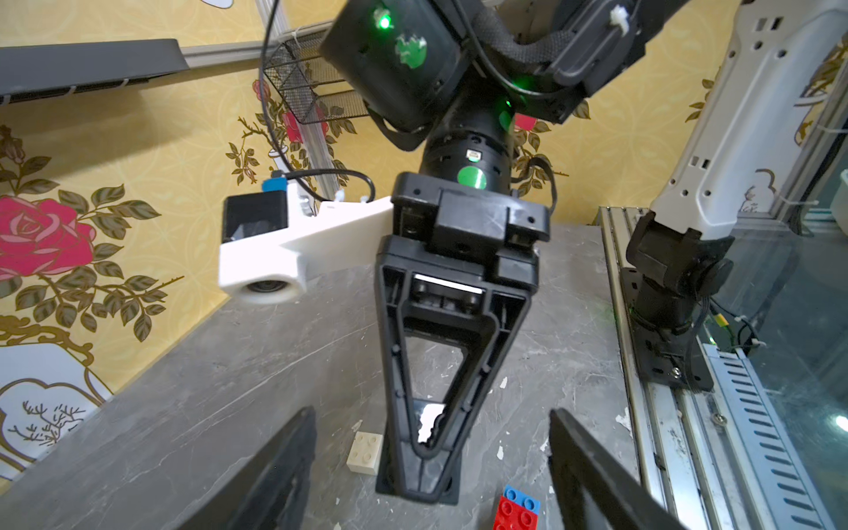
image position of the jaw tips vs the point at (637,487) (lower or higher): higher
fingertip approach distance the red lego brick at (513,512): 6.9 cm
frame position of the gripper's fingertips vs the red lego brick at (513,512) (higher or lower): higher
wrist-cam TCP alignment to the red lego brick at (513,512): right 7.4 cm, down 20.5 cm
